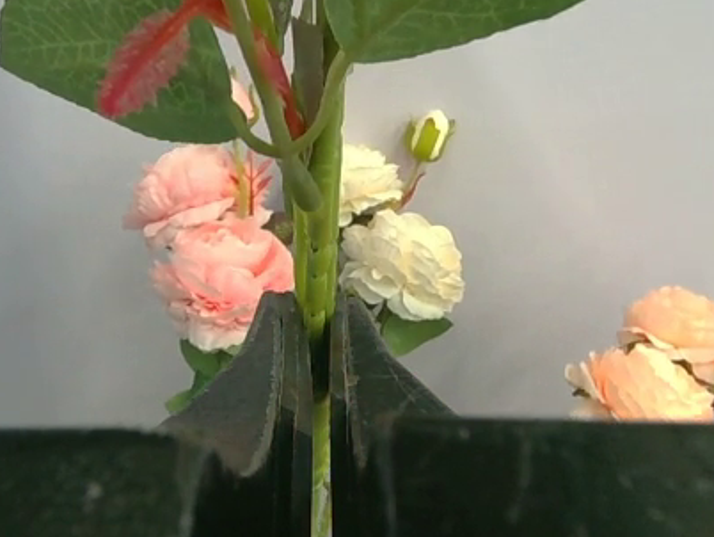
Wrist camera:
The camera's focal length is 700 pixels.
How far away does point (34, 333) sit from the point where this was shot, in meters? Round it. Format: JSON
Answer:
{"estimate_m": 0.56}
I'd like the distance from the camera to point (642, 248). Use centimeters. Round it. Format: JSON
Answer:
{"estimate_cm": 49}
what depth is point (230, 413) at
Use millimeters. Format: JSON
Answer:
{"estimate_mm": 86}
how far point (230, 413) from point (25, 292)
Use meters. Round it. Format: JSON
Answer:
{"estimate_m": 0.51}
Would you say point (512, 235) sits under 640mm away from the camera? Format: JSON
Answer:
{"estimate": true}
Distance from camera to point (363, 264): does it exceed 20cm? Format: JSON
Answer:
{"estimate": true}
